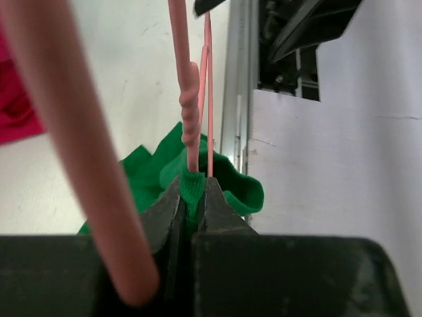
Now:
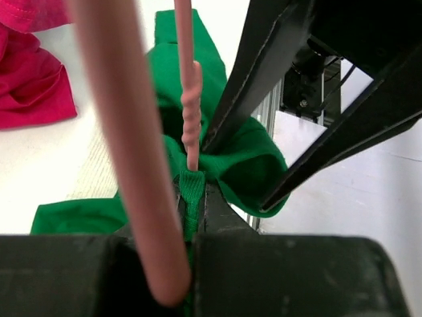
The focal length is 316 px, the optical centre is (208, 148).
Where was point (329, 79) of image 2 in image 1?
[304, 51]
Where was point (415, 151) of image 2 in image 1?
[395, 108]
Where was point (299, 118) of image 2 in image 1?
[277, 93]
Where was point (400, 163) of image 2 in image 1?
[381, 123]
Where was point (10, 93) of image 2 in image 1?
[3, 111]
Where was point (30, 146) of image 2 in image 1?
[29, 156]
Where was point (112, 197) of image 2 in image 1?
hidden
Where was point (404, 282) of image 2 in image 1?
[389, 234]
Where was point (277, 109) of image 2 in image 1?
[255, 88]
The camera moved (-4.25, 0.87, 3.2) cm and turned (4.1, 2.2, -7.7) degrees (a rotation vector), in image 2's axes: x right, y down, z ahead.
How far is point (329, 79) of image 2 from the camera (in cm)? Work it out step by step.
In image 1: (304, 51)
Lens distortion: small
Without the rotation = (304, 51) rotated by (-4.1, -2.2, 7.7) degrees = (300, 89)
Shift in x = 300 - 329 = -29 px
Pixels from centre = 300 - 208 = 92 px
Depth = (focal length * move right - pixels from centre * move ahead) / shift = (316 * (-4.25) - 92 * 3.2) / (-29) = (-1343 - 294.4) / (-29) = -1637.4 / (-29) = 56.5 cm
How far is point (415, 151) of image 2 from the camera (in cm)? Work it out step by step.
In image 1: (395, 108)
Lens distortion: small
Without the rotation = (395, 108) rotated by (-4.1, -2.2, 7.7) degrees = (380, 155)
Shift in x = 380 - 415 = -35 px
Pixels from centre = 380 - 208 = 172 px
Depth = (focal length * move right - pixels from centre * move ahead) / shift = (316 * (-4.25) - 172 * 3.2) / (-35) = (-1343 - 550.4) / (-35) = -1893.4 / (-35) = 54.1 cm
